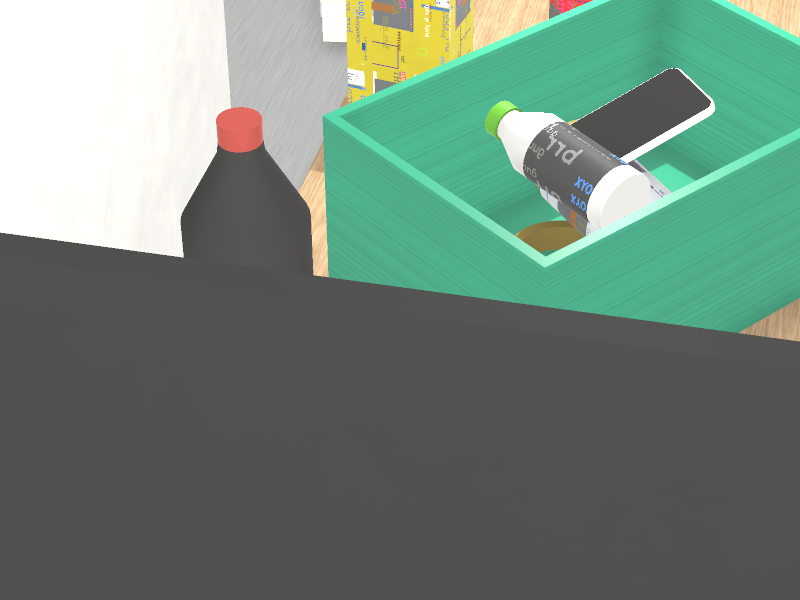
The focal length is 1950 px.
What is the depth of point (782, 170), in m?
1.512
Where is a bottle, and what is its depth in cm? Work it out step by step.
Position in the image: (568, 164)
Opposite edges: (545, 190), (583, 135)
Apparent size = sqrt((583 - 545)**2 + (190 - 135)**2) = 67 px
Actual size ~ 5.2 cm
Depth = focal length * actual size / apparent size = 1950 * 5.2 / 67 = 151.3 cm
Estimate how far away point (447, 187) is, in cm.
166.1
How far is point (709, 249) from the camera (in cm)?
150.0
